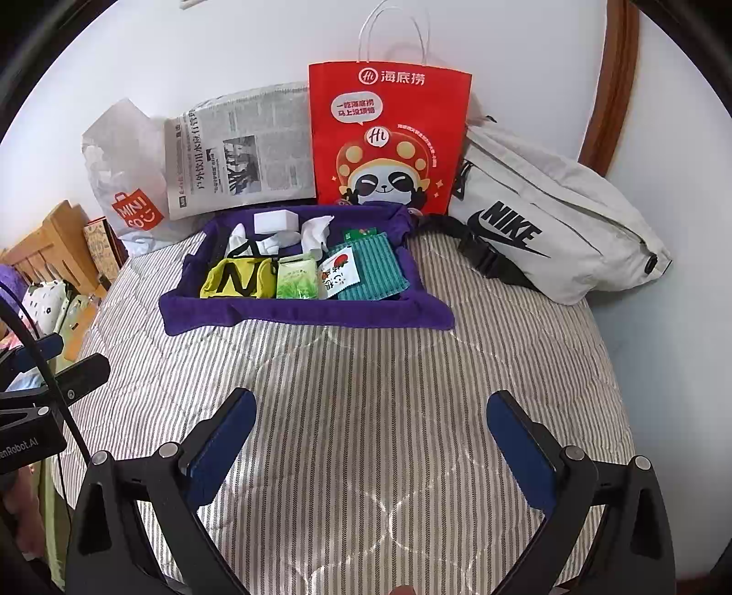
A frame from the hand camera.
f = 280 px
the white block at (x=273, y=221)–the strawberry packet at (x=339, y=273) distance: 126 mm
estimated depth of the grey Nike bag at (x=549, y=215): 321 mm
the red panda paper bag at (x=389, y=137) distance from the teal striped cloth at (x=375, y=270): 207 mm
the green packet at (x=296, y=280) depth from viewpoint: 348 mm
